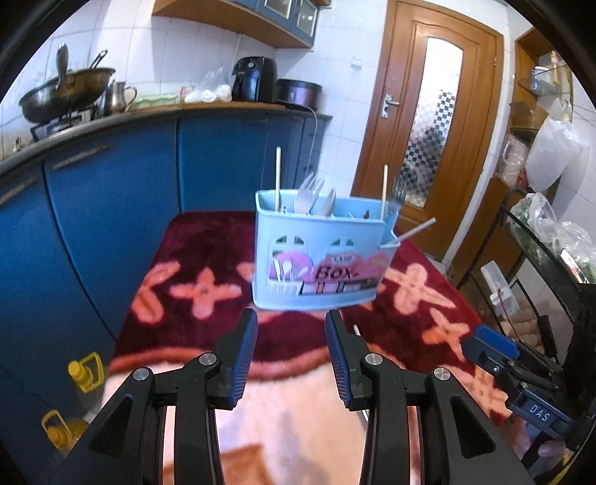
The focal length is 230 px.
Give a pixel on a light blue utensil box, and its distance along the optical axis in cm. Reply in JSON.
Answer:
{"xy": [320, 257], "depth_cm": 26.1}

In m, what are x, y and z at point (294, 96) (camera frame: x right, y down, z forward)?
(0.007, -0.977, 1.178)

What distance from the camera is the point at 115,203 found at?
0.425 meters

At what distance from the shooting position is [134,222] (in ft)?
1.642

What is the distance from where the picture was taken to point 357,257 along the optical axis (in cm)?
26.9

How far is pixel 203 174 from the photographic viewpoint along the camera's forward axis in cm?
67.8

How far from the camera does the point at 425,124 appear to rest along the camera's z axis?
115.2 centimetres

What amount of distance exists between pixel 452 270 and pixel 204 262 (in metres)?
1.612

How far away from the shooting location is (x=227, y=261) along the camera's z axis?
1.217 feet

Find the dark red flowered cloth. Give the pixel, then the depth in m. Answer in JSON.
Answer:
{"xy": [201, 238], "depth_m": 0.411}

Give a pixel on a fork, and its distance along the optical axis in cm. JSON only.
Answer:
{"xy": [307, 194], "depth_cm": 28.0}

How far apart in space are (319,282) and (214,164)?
0.616m

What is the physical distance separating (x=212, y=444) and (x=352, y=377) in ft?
0.169

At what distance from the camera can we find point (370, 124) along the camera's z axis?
1.319m

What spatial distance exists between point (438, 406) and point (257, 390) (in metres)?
0.193

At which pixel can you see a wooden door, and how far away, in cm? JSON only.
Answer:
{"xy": [428, 130], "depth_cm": 116.7}

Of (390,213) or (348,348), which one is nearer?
(348,348)

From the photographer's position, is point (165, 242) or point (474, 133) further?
point (474, 133)

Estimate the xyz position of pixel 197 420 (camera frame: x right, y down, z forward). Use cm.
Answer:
(-2.7, 4.6, 4.8)

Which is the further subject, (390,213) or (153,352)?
(390,213)

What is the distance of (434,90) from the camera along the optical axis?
0.989 meters
